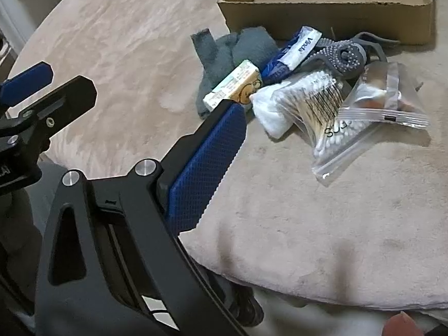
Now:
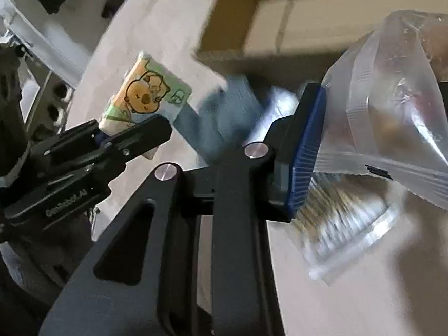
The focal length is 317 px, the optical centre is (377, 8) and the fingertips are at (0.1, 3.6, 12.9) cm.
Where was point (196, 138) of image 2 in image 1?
[211, 64]
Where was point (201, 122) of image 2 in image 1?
[218, 52]
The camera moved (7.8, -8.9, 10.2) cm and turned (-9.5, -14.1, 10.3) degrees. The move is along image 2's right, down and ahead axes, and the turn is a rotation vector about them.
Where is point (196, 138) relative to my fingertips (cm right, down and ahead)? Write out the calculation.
Match in image 1: (211, 64)
Lens distortion: too large to triangulate
Depth ≈ 24.1 cm
Right of the camera ≈ -16.7 cm
Down from the camera ≈ 12.0 cm
Offset = (right, down, depth) - fingertips = (-16.7, 12.0, 24.1) - (0.1, 3.6, 12.9) = (-16.8, 8.4, 11.2) cm
Is that point where the fingertips would close? no
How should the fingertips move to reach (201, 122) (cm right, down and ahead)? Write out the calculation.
Match in image 1: (218, 52)
Lens distortion: too large to triangulate
Depth ≈ 24.9 cm
Right of the camera ≈ -16.4 cm
Down from the camera ≈ 10.6 cm
Offset = (right, down, depth) - fingertips = (-16.4, 10.6, 24.9) - (0.1, 3.6, 12.9) = (-16.5, 7.0, 12.0) cm
Is that point where the fingertips would close? no
